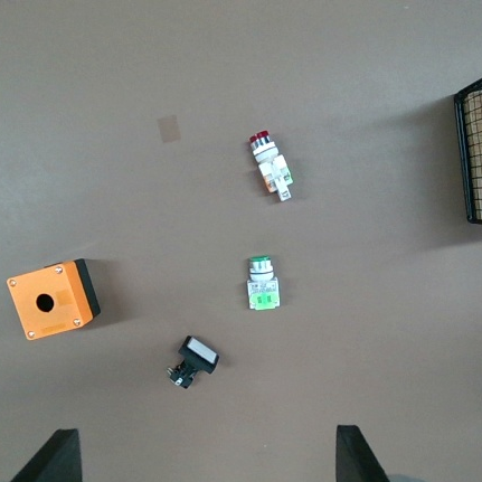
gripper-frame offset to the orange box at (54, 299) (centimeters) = 20.3 to the left, then 0.3 up, then 33.5 forward
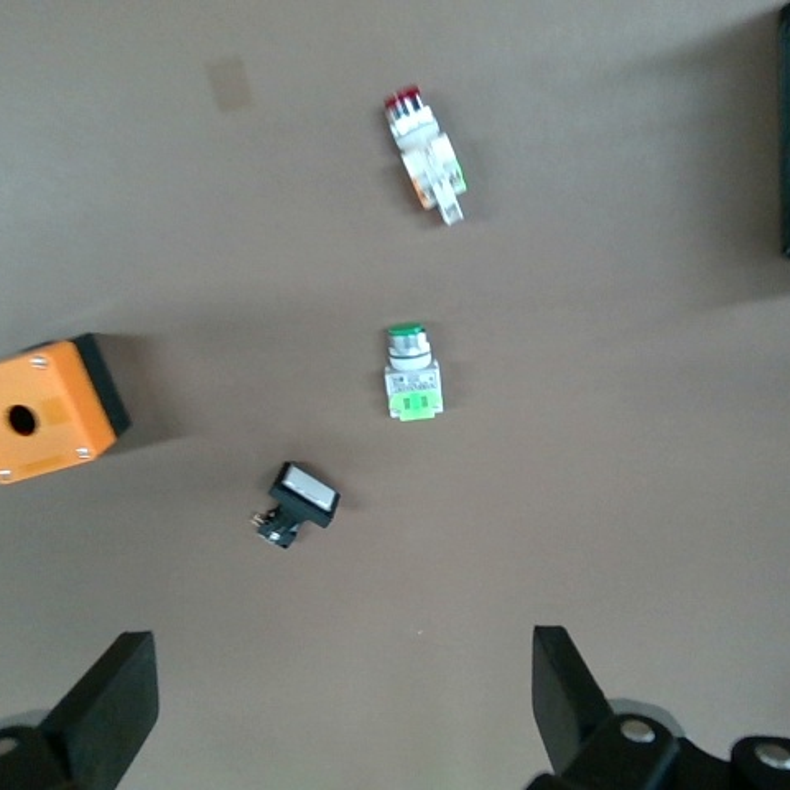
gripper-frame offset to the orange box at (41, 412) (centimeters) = 21.2 to the left, then 3.4 up, then 24.5 forward
